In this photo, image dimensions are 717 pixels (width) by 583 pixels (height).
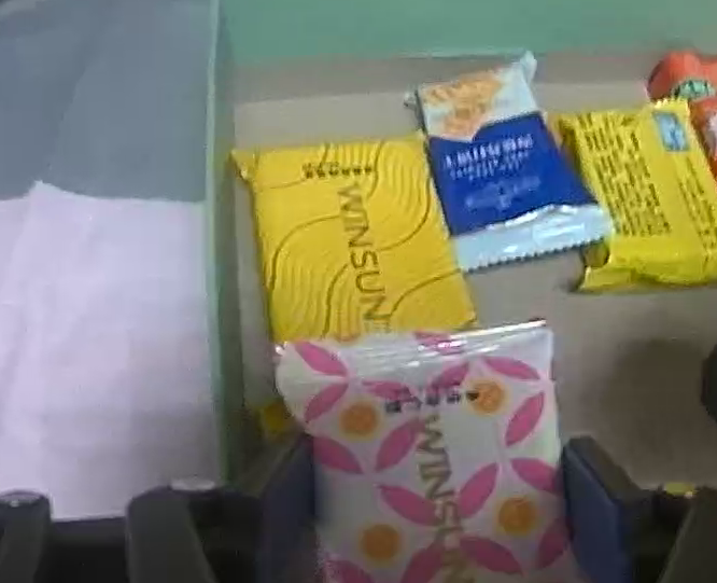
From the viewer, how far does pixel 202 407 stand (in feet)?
0.758

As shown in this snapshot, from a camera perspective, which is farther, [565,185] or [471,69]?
[471,69]

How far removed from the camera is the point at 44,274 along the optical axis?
25.5cm

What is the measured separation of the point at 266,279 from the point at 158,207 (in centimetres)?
6.7

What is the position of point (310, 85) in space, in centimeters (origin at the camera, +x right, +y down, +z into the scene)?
(-1.9, -7.9, 30.2)

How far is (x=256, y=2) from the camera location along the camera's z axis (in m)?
0.269

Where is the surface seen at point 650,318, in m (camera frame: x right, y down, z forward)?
(0.095, 0.009, 0.249)

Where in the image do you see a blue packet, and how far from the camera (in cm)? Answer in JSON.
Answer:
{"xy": [501, 176], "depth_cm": 25.9}

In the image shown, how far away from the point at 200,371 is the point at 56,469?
0.174 feet

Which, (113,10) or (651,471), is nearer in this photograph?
(651,471)

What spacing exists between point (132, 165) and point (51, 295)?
6.0cm

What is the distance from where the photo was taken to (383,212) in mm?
246

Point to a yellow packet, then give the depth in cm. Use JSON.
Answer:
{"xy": [355, 240], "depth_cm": 24.0}

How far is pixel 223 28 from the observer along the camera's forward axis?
0.875ft

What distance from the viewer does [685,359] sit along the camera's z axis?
0.241 m

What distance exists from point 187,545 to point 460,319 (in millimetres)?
145

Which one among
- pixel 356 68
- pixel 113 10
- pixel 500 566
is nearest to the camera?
pixel 500 566

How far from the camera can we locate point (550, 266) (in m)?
0.261

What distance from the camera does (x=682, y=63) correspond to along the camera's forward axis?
29.9cm
